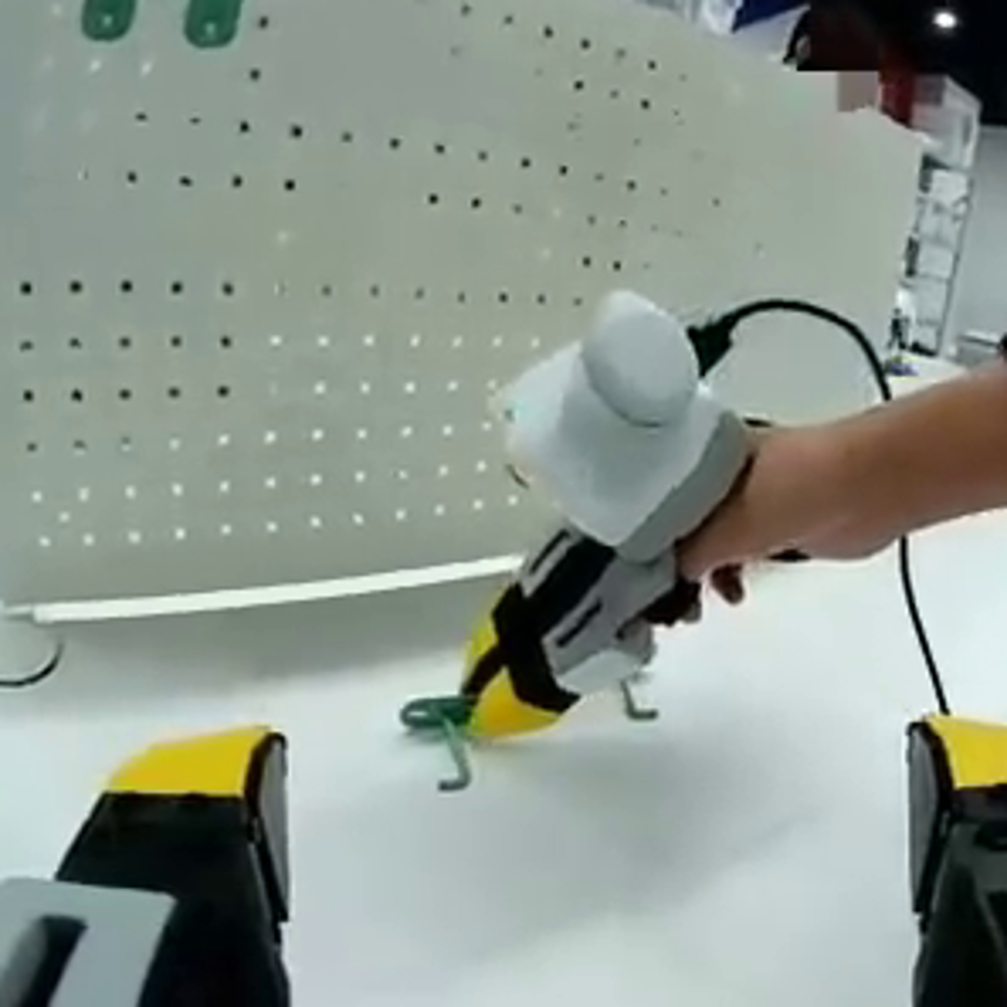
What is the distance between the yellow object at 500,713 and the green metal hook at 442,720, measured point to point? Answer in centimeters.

3.8 cm

